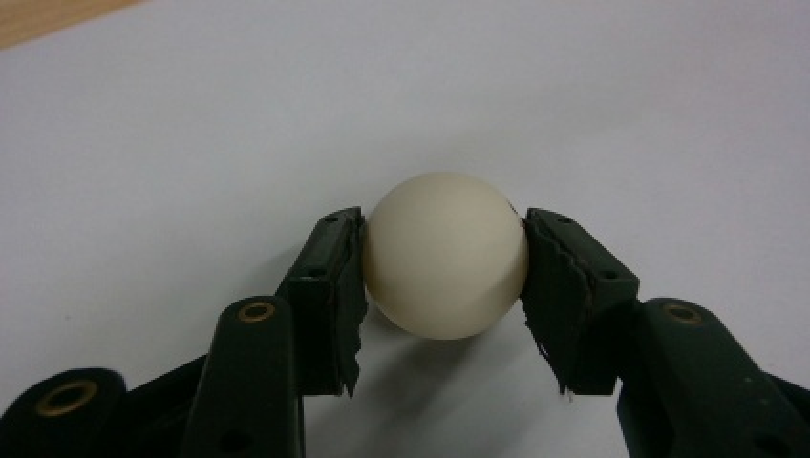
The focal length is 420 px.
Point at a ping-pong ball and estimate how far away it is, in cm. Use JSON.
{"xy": [446, 247], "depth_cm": 7.2}
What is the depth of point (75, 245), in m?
0.117
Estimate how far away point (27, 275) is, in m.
0.112
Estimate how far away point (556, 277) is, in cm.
7.5
